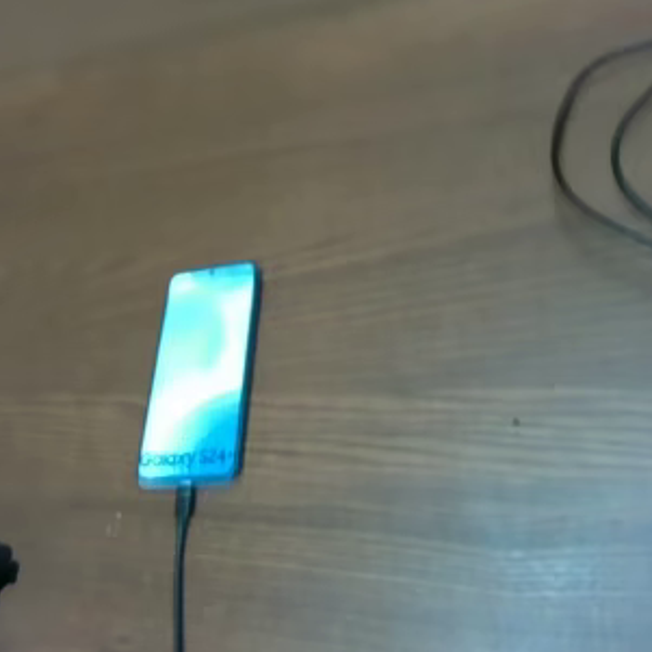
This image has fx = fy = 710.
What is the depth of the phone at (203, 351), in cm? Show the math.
Actual span: about 15.9 cm
Endpoints: (188, 484), (213, 267)
Span in pixels = sqrt((213 - 188)^2 + (484 - 267)^2) = 218 px
Depth = focal length * actual span / span in pixels = 710 * 15.9 / 218 = 51.8 cm
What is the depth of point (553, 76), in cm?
51.3
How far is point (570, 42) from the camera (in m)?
0.523
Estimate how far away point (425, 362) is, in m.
0.442
